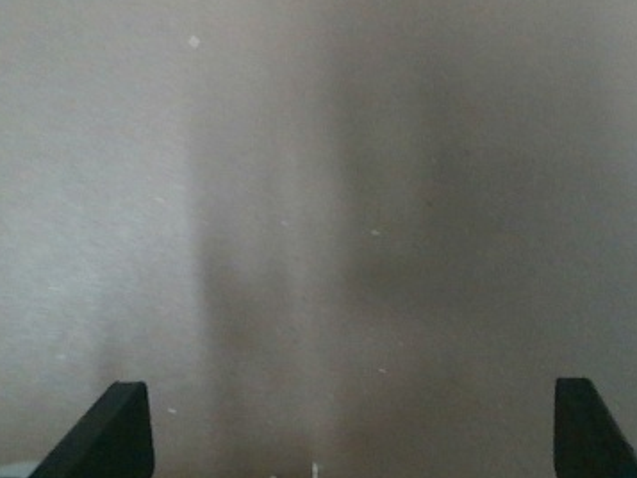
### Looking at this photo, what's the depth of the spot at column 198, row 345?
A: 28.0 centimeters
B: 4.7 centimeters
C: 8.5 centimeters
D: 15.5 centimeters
A

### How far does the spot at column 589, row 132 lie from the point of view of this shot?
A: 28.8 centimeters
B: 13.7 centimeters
A

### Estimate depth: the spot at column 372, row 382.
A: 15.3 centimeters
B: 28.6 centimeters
B

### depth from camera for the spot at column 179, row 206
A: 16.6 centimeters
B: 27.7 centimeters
B

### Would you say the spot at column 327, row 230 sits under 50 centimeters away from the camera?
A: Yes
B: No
A

